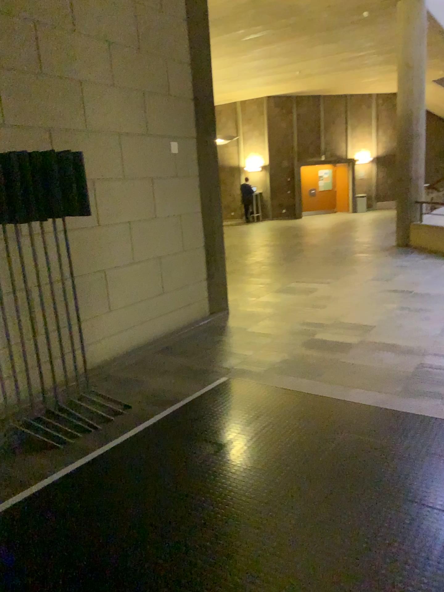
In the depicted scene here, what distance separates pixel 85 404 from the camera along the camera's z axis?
355 centimetres

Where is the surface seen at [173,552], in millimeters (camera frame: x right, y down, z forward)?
(-188, 1042, 1941)

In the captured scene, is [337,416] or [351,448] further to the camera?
[337,416]

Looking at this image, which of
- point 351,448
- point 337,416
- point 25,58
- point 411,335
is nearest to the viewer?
point 351,448

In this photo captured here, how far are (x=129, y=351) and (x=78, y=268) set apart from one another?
100 centimetres

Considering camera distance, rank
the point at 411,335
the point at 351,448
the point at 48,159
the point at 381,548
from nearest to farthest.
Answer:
the point at 381,548 < the point at 351,448 < the point at 48,159 < the point at 411,335

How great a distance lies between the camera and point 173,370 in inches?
166

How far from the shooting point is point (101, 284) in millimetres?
4449

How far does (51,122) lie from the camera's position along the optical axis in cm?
387

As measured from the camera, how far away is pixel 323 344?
179 inches

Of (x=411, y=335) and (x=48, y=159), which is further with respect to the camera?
(x=411, y=335)

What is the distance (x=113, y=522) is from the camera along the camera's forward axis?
2.15 metres

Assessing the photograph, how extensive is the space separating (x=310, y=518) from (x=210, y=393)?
1592 millimetres

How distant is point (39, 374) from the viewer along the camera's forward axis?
3324mm

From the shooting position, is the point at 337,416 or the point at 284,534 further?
the point at 337,416

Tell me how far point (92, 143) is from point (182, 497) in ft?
10.2

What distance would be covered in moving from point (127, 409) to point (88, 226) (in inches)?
65.6

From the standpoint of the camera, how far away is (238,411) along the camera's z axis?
3262mm

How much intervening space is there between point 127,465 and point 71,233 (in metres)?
2.14

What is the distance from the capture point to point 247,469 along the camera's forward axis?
254 centimetres

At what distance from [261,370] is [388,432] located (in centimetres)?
136

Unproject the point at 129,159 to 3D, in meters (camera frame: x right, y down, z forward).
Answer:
(-0.87, -1.24, 4.68)

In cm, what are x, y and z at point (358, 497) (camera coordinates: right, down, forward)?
(64, 96, 227)
